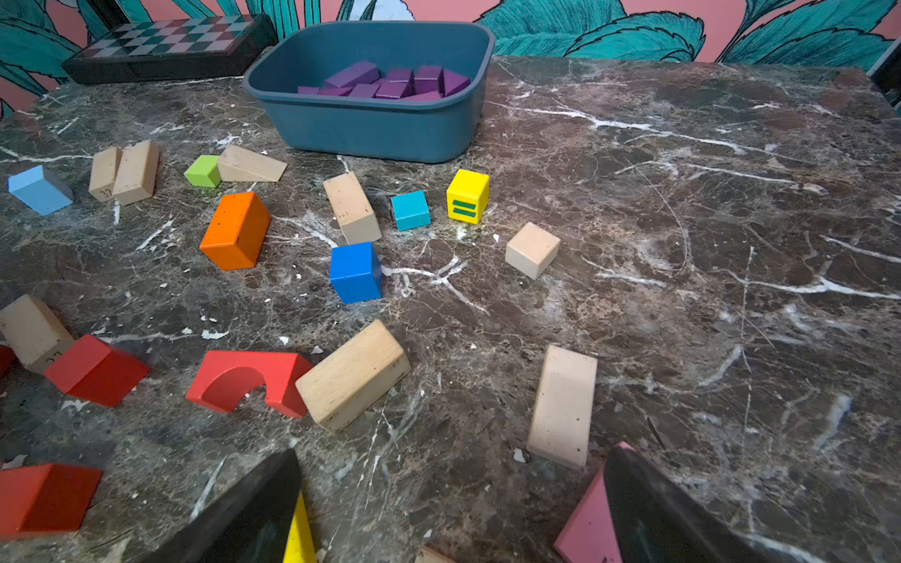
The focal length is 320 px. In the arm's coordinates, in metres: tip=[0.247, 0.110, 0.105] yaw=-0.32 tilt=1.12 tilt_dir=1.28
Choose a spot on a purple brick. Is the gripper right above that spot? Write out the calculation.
Purple brick: pixel (452, 80)
Where the gripper would land: (458, 505)
Gap right in the image: about 0.002 m
Gap up in the image: about 0.369 m
Image right, in the arm's axes = (cos(yaw), sin(yaw)) = (cos(-0.32), sin(-0.32)) = (0.949, -0.315)
Image up, in the arm's axes = (-sin(yaw), cos(yaw)) = (0.315, 0.949)
Move = gap right * image right + gap up * image up = 0.002 * (0.949, -0.315) + 0.369 * (0.315, 0.949) = (0.118, 0.350) m
Target = tip + move = (0.247, 0.110) + (0.118, 0.350) = (0.365, 0.460) m
Distance to move = sqrt(0.118^2 + 0.350^2) = 0.369 m
Lined up (within 0.02 m)? 0.369 >= 0.02, so no
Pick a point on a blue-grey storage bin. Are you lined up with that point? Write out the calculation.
Blue-grey storage bin: pixel (423, 132)
Where the gripper would land: (458, 505)
Gap right in the image: about -0.025 m
Gap up in the image: about 0.268 m
Image right, in the arm's axes = (cos(yaw), sin(yaw)) = (cos(-0.32), sin(-0.32)) = (0.949, -0.315)
Image up, in the arm's axes = (-sin(yaw), cos(yaw)) = (0.315, 0.949)
Move = gap right * image right + gap up * image up = -0.025 * (0.949, -0.315) + 0.268 * (0.315, 0.949) = (0.061, 0.262) m
Target = tip + move = (0.247, 0.110) + (0.061, 0.262) = (0.308, 0.372) m
Distance to move = sqrt(0.061^2 + 0.262^2) = 0.269 m
Lined up (within 0.02 m)? 0.269 >= 0.02, so no
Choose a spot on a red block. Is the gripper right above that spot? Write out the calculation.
Red block: pixel (95, 372)
Where the gripper would land: (458, 505)
Gap right in the image: about -0.228 m
Gap up in the image: about 0.064 m
Image right, in the arm's axes = (cos(yaw), sin(yaw)) = (cos(-0.32), sin(-0.32)) = (0.949, -0.315)
Image up, in the arm's axes = (-sin(yaw), cos(yaw)) = (0.315, 0.949)
Move = gap right * image right + gap up * image up = -0.228 * (0.949, -0.315) + 0.064 * (0.315, 0.949) = (-0.196, 0.133) m
Target = tip + move = (0.247, 0.110) + (-0.196, 0.133) = (0.051, 0.243) m
Distance to move = sqrt((-0.196)^2 + 0.133^2) = 0.237 m
Lined up (within 0.02 m)? 0.237 >= 0.02, so no
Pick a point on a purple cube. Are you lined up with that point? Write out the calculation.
Purple cube: pixel (361, 73)
Where the gripper would land: (458, 505)
Gap right in the image: about -0.107 m
Gap up in the image: about 0.408 m
Image right, in the arm's axes = (cos(yaw), sin(yaw)) = (cos(-0.32), sin(-0.32)) = (0.949, -0.315)
Image up, in the arm's axes = (-sin(yaw), cos(yaw)) = (0.315, 0.949)
Move = gap right * image right + gap up * image up = -0.107 * (0.949, -0.315) + 0.408 * (0.315, 0.949) = (0.027, 0.421) m
Target = tip + move = (0.247, 0.110) + (0.027, 0.421) = (0.274, 0.531) m
Distance to move = sqrt(0.027^2 + 0.421^2) = 0.422 m
Lined up (within 0.02 m)? 0.422 >= 0.02, so no
